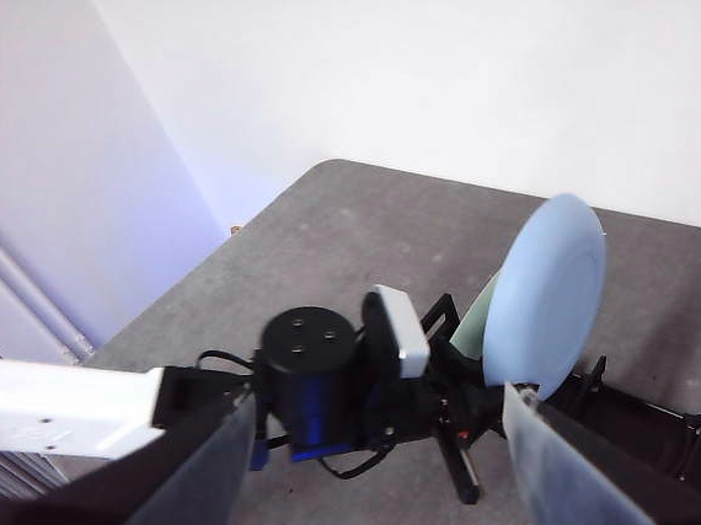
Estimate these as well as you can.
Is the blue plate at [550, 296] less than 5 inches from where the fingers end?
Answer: No
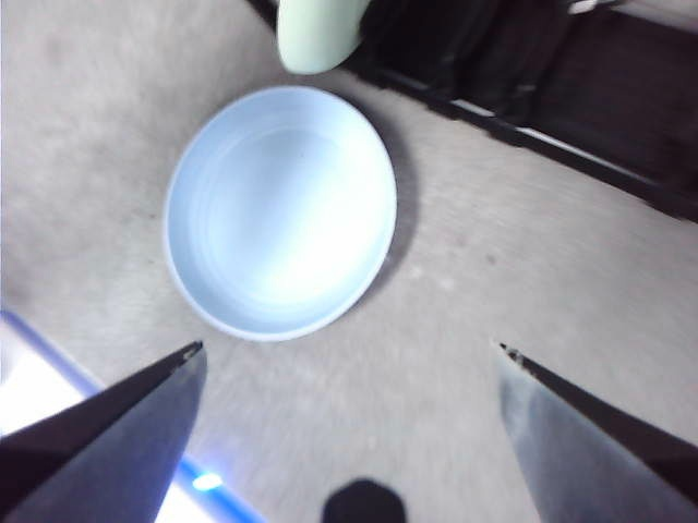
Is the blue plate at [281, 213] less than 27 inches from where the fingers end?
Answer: Yes
